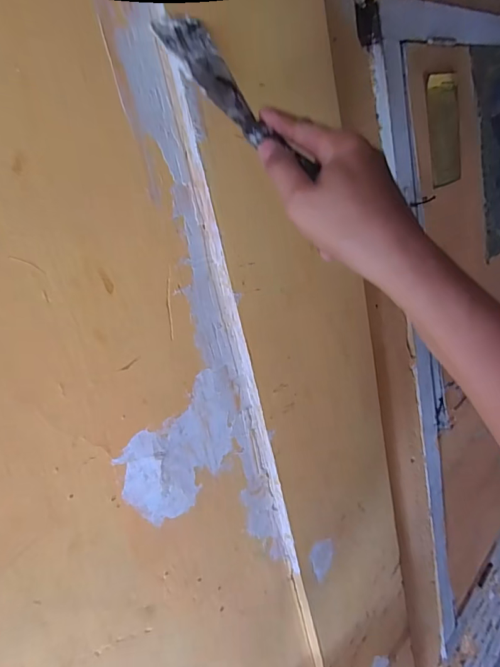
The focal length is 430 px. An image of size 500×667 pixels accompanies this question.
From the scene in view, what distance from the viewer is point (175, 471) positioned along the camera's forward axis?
399 mm

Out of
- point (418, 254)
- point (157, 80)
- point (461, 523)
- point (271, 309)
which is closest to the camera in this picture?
point (418, 254)

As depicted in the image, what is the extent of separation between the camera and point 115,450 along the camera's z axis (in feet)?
1.173

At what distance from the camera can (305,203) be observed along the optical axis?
0.889 feet

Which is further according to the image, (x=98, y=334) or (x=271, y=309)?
(x=271, y=309)

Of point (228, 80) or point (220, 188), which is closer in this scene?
point (228, 80)

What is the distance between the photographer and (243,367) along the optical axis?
44.2 centimetres

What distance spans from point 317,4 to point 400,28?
0.772 ft

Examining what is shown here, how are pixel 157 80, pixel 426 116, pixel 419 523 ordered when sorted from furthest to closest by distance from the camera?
pixel 419 523 > pixel 426 116 > pixel 157 80

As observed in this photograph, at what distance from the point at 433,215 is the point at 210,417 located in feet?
1.713

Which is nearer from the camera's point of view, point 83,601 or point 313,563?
point 83,601

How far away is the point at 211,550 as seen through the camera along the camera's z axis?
44.4 centimetres

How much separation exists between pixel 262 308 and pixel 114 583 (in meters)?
0.284

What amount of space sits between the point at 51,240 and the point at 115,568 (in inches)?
10.98

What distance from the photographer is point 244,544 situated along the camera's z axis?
0.476 m

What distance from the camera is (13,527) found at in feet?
1.028

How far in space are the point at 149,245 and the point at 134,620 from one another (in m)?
0.337

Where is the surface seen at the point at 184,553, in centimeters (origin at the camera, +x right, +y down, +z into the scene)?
(-6.4, 21.8, 42.1)

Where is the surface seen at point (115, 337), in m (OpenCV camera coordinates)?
(-0.110, 0.003, 0.348)

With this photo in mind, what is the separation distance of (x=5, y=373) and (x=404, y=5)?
712mm

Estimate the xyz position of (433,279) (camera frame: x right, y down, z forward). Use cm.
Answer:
(10.7, -3.1, 24.8)

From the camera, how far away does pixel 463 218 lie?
2.530ft

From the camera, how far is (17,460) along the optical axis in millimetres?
309
